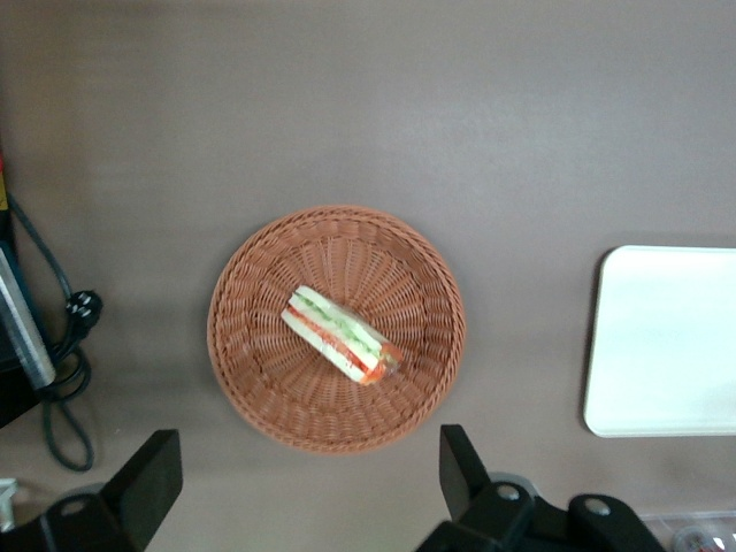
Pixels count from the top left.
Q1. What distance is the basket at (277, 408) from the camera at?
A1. About 53.8cm.

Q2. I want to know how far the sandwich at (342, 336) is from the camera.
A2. About 46.2cm.

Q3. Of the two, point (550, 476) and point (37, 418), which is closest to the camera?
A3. Point (37, 418).

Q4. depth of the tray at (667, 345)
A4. About 61.0cm.

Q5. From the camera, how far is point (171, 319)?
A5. About 54.3cm.

